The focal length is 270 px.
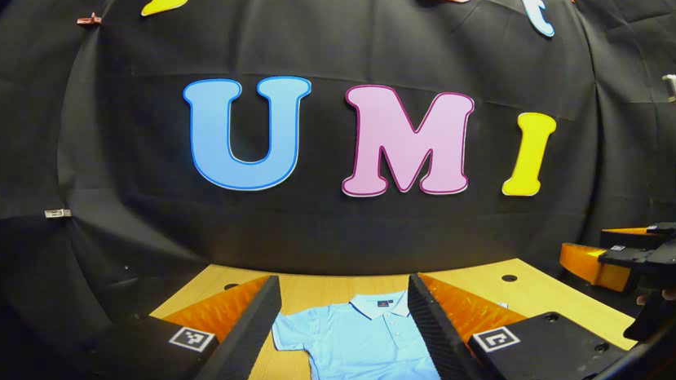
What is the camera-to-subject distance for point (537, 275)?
2.078 feet

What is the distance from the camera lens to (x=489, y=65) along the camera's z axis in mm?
574

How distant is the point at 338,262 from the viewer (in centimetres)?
73.7

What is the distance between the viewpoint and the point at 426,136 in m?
0.625

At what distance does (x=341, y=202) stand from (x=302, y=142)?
200 mm

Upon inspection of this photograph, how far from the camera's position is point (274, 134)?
60.1 centimetres

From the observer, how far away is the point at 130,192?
0.601 metres

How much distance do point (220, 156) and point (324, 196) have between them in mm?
288

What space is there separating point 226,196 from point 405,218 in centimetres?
48.5

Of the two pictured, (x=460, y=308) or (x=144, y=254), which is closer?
(x=460, y=308)

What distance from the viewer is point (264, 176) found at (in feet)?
2.044

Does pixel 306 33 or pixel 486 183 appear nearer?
pixel 306 33

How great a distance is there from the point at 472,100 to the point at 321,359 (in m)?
0.779

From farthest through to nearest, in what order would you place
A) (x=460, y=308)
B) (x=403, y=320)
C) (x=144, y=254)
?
(x=144, y=254) → (x=403, y=320) → (x=460, y=308)

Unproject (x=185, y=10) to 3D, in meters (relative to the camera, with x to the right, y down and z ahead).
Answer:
(-0.469, -0.586, 0.496)

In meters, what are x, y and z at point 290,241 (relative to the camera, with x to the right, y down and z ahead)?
(-0.130, 0.165, 0.704)

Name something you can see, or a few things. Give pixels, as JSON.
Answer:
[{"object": "light blue polo shirt", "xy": [373, 368]}]

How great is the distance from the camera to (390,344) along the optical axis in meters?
0.431
